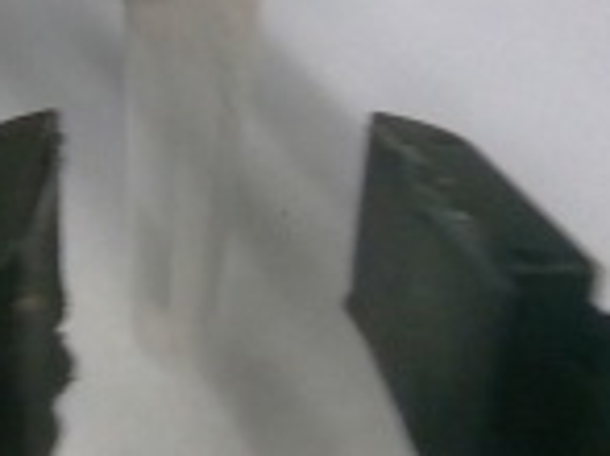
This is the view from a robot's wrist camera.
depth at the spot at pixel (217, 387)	212mm
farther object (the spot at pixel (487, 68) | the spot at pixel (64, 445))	the spot at pixel (487, 68)
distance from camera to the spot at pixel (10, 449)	79mm
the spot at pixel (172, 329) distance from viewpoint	215mm
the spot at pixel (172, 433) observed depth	205mm
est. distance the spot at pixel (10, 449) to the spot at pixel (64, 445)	128mm
